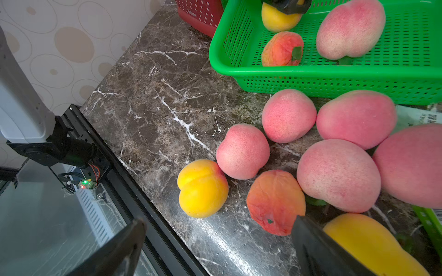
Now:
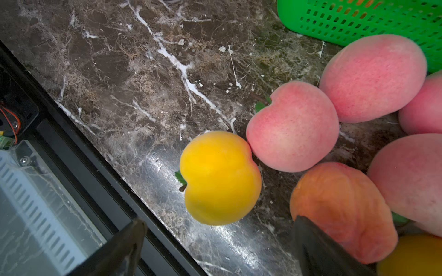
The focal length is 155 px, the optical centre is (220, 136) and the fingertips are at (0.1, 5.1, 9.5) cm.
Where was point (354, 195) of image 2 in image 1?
[272, 185]
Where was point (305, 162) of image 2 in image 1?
[245, 169]
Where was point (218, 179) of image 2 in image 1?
[194, 184]
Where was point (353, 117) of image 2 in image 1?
[280, 138]
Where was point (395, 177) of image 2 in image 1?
[300, 171]
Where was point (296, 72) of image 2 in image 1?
[255, 116]
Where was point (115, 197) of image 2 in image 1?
[147, 215]
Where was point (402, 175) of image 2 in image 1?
[301, 169]
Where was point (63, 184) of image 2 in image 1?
[118, 209]
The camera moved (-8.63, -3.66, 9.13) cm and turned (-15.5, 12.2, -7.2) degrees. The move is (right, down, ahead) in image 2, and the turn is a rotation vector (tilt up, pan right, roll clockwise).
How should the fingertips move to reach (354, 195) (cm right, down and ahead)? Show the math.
Same point in image 1: (272, 185)
Lens distortion: small
With the camera's turn undone = (272, 185) rotated by (15.5, -12.2, 7.2) degrees = (232, 144)
Shift in x = 232 - 354 = -122 px
Pixels from centre = 232 - 220 = 12 px
Depth = (focal length * move right - pixels from centre * move ahead) / shift = (155 * (-8.63) - 12 * 9.13) / (-122) = (-1337.65 - 109.56) / (-122) = -1447.21 / (-122) = 11.9 cm
Right of the camera ≈ 10.4 cm
Down from the camera ≈ 4.2 cm
From the fingertips = (right, down, depth) - fingertips = (10.4, 4.2, 11.9) - (0.1, 5.1, 9.5) = (10.3, -0.9, 2.4) cm
If I closed now, would that point be between the fingertips? no
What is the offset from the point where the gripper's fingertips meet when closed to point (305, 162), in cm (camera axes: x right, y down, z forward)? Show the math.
Same point in image 1: (245, 169)
Lens distortion: small
With the camera's turn undone = (245, 169) rotated by (15.5, -12.2, 7.2) degrees = (210, 127)
Shift in x = 210 - 305 = -95 px
Pixels from centre = 210 - 220 = -10 px
Depth = (focal length * move right - pixels from centre * move ahead) / shift = (155 * (-8.63) - (-10) * 9.13) / (-95) = (-1337.65 - (-91.3)) / (-95) = -1246.35 / (-95) = 13.1 cm
Right of the camera ≈ 7.2 cm
Down from the camera ≈ 2.0 cm
From the fingertips = (right, down, depth) - fingertips = (7.2, 2.0, 13.1) - (0.1, 5.1, 9.5) = (7.1, -3.1, 3.6) cm
If I closed now, would that point be between the fingertips? no
